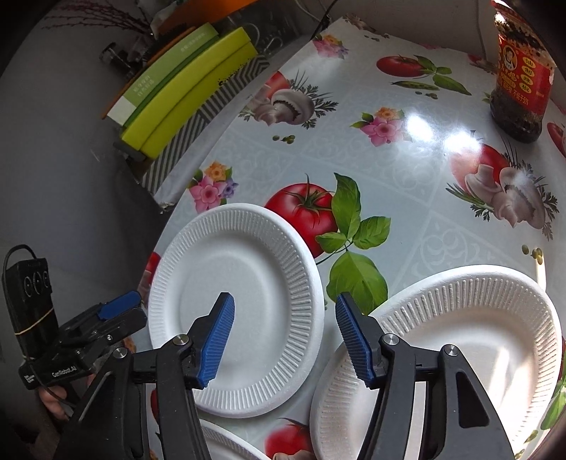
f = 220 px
Could you check which is nearer to the camera, the surface at <387, 84> or the surface at <366, 394>?
[a] the surface at <387, 84>
[b] the surface at <366, 394>

[b] the surface at <366, 394>

Which of the surface at <350, 142> and the surface at <224, 304> is the camera farther from?
[a] the surface at <224, 304>
[b] the surface at <350, 142>

[b] the surface at <350, 142>

What's the camera's distance to the surface at <381, 278>?
[a] 12.5 cm
[b] 7.0 cm
[c] 3.9 cm
[d] 22.4 cm

[a] 12.5 cm

Guess how far the surface at <319, 195> is from the lens.
[a] 16.5 cm
[b] 28.5 cm

[a] 16.5 cm

Give me the range from the camera to the surface at <316, 198>.
[a] 5.4 cm
[b] 9.4 cm
[c] 16.5 cm
[d] 29.0 cm

[c] 16.5 cm

The surface at <350, 142> is how far from the surface at <366, 394>?
[a] 11.1 cm
[b] 19.3 cm
[c] 6.4 cm
[d] 3.7 cm

[b] 19.3 cm

